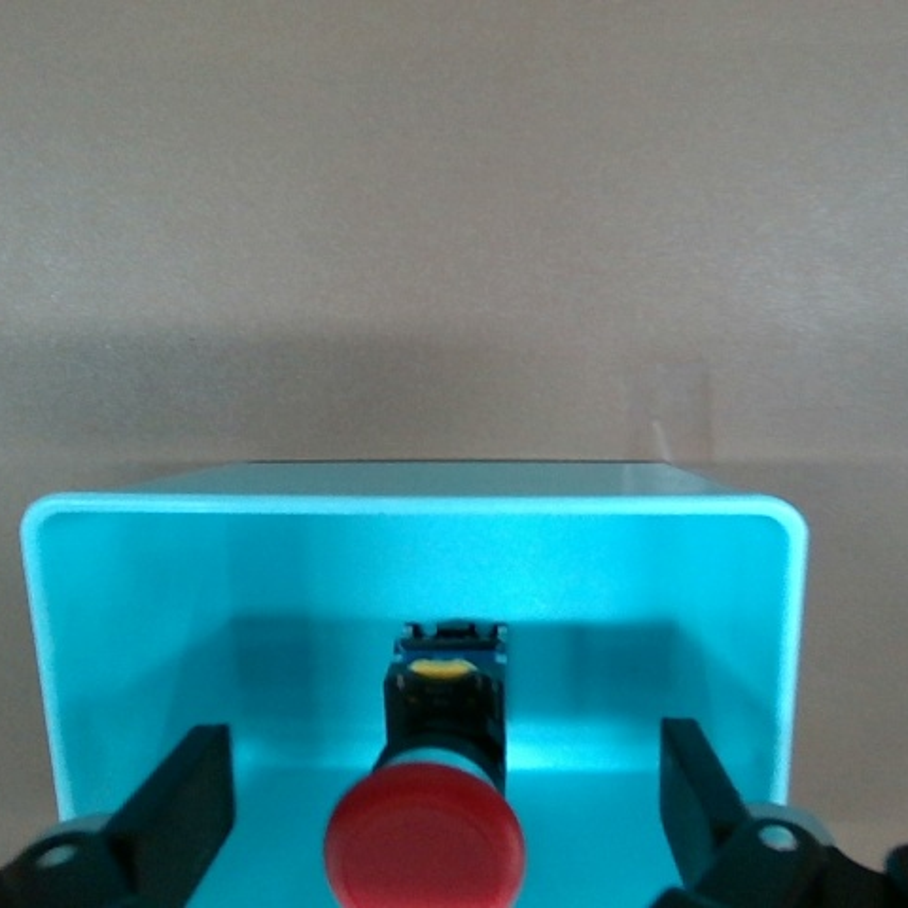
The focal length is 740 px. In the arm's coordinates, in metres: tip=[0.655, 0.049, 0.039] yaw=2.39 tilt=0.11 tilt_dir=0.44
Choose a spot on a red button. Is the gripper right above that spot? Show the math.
Red button: at (428, 840)
Going straight down, the gripper lands at: (449, 739)
Offset right in the picture: about -0.002 m
Offset up in the picture: about -0.008 m
Picture right, in the arm's axes = (cos(yaw), sin(yaw)) = (cos(2.39), sin(2.39)) = (-0.731, 0.683)
Picture up, in the arm's axes = (-sin(yaw), cos(yaw)) = (-0.683, -0.731)
Move = offset right * picture right + offset up * picture up = -0.002 * (-0.731, 0.683) + (-0.008) * (-0.683, -0.731) = (0.007, 0.004) m
Target = tip + move = (0.655, 0.049) + (0.007, 0.004) = (0.662, 0.053) m
Length of the move = sqrt(0.007^2 + 0.004^2) = 0.008 m
Lined up (within 0.02 m)? 0.008 < 0.02, so yes
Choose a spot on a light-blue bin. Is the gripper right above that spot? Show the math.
Light-blue bin: at (76, 627)
Going straight down, the gripper lands at: (449, 739)
Offset right in the picture: about -0.074 m
Offset up in the picture: about 0.032 m
Picture right, in the arm's axes = (cos(yaw), sin(yaw)) = (cos(2.39), sin(2.39)) = (-0.731, 0.683)
Picture up, in the arm's axes = (-sin(yaw), cos(yaw)) = (-0.683, -0.731)
Move = offset right * picture right + offset up * picture up = -0.074 * (-0.731, 0.683) + 0.032 * (-0.683, -0.731) = (0.032, -0.074) m
Target = tip + move = (0.655, 0.049) + (0.032, -0.074) = (0.687, -0.025) m
Length of the move = sqrt(0.032^2 + (-0.074)^2) = 0.081 m
Lined up (within 0.02 m)? 0.081 >= 0.02, so no
